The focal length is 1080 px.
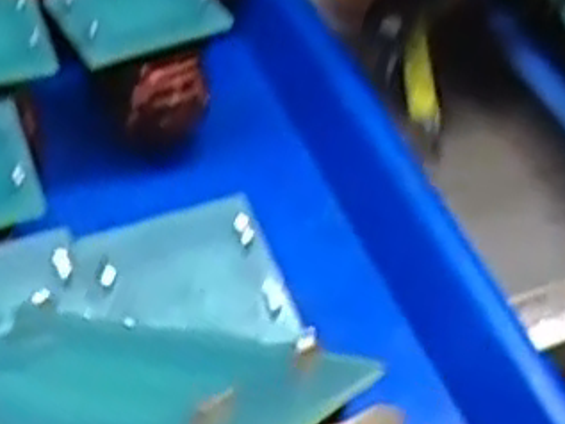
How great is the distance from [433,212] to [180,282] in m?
0.087

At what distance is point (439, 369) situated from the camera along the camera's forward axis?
31.3 cm

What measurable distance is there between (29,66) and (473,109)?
0.158 metres

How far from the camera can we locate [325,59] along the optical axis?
0.368m

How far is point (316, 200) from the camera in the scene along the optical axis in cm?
35.3

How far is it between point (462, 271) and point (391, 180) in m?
0.041

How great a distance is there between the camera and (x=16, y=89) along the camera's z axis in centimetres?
31.8

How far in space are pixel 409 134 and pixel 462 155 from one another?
0.162 ft

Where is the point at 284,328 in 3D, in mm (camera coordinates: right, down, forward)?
(0, 29, 273)

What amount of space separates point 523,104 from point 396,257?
0.288 ft

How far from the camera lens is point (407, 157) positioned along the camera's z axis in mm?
339

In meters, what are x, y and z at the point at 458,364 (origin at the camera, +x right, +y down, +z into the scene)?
(0.050, 0.044, 0.310)

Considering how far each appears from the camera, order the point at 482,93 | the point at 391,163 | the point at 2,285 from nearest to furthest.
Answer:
the point at 2,285, the point at 391,163, the point at 482,93

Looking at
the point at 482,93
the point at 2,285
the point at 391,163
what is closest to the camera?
the point at 2,285

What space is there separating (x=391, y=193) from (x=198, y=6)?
0.277 feet

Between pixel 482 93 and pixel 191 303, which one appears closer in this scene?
pixel 191 303

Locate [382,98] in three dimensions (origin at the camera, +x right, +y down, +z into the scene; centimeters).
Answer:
(3.3, -3.7, 35.1)

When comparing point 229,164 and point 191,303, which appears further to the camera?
point 229,164

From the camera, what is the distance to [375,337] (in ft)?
1.070

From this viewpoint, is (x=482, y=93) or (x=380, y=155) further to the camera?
(x=482, y=93)

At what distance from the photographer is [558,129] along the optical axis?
1.214 feet

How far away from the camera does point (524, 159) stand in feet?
1.238

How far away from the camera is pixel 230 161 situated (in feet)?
1.205
